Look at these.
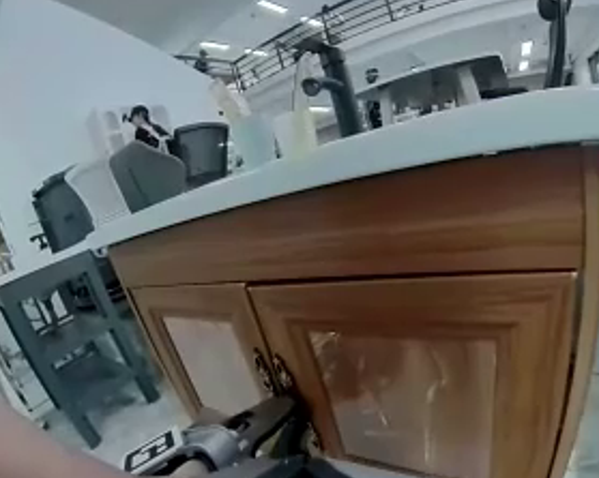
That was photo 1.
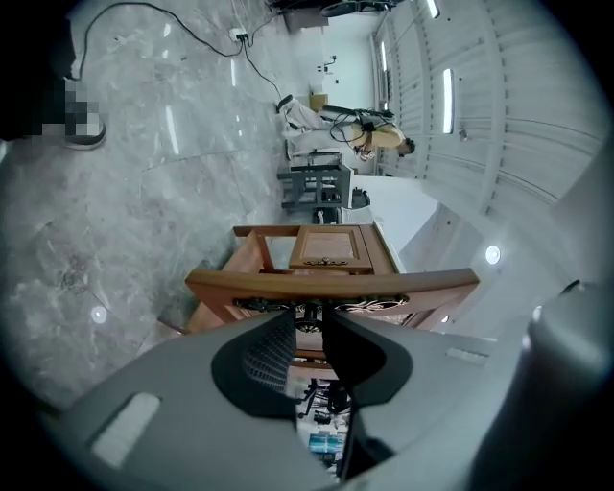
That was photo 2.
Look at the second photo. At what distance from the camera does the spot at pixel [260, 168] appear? 103.5cm
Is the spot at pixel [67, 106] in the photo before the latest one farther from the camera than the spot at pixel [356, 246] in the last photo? yes
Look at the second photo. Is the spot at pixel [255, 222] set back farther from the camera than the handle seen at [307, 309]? yes
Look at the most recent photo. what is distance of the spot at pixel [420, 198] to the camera 326.2cm
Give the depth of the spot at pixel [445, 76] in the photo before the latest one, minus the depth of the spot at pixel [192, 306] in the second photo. 65.4cm
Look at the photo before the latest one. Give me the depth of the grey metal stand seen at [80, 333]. 117.2cm
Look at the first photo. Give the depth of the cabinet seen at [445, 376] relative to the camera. 23.2cm
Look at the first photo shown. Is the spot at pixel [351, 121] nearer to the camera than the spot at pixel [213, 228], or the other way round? the spot at pixel [213, 228]
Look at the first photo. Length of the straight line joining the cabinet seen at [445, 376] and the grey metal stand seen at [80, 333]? 142.3cm
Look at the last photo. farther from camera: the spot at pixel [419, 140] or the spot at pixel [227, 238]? the spot at pixel [419, 140]
